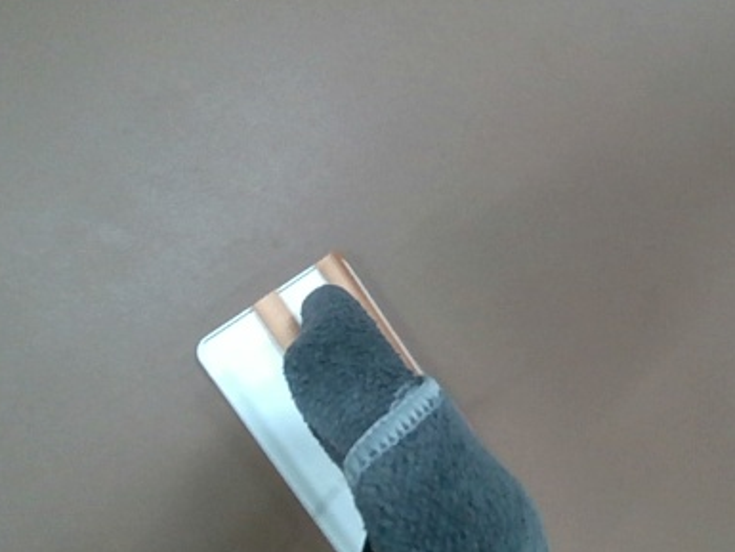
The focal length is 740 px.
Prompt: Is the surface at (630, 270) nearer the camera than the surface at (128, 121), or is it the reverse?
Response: The surface at (128, 121).

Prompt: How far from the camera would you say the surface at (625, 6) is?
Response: 55.2 cm.

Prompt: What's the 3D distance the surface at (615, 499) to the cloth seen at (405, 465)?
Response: 42.2 cm.

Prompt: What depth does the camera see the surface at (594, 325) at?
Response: 51.3 cm.

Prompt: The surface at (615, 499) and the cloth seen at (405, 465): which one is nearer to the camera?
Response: The cloth seen at (405, 465).

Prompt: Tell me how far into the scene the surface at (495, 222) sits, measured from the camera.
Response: 50.3 cm.

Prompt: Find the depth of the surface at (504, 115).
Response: 51.5 cm.

